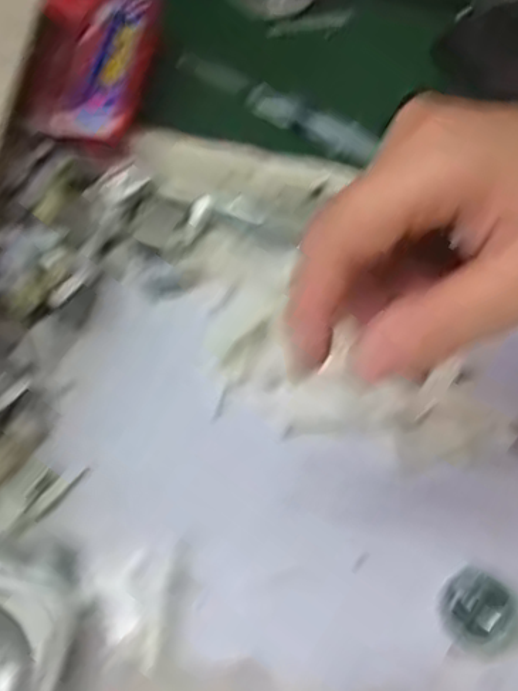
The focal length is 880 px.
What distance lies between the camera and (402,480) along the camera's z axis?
0.42 m

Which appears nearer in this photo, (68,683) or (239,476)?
(68,683)

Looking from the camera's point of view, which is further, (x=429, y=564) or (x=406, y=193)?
(x=429, y=564)

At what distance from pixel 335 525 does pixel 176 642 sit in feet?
0.29

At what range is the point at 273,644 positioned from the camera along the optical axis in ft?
1.23

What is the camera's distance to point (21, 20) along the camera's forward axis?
17.24 inches

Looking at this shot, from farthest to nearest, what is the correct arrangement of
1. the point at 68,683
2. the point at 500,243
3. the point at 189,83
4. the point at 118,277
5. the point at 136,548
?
the point at 189,83 → the point at 118,277 → the point at 136,548 → the point at 68,683 → the point at 500,243

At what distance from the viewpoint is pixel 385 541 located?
40.7 centimetres

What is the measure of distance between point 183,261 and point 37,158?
0.307 ft

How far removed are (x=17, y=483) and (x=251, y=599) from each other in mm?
116

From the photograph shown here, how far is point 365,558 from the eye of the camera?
0.40m

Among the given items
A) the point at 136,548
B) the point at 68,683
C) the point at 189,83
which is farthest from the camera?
the point at 189,83

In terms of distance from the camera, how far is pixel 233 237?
48.6 cm

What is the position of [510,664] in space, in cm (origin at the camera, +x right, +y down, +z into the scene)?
(10.5, 13.2, 37.4)

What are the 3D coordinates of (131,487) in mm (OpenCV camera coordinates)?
(-59, 65, 418)

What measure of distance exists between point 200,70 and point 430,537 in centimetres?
33.5

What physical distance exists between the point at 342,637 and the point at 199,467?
0.10 meters

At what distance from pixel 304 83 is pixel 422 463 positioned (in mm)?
370

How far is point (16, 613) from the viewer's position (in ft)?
1.19

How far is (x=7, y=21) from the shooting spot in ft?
1.43

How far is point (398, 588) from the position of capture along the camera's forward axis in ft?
1.30

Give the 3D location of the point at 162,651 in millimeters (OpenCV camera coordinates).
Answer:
(-38, 122, 366)

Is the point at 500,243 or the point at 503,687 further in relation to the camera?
the point at 503,687
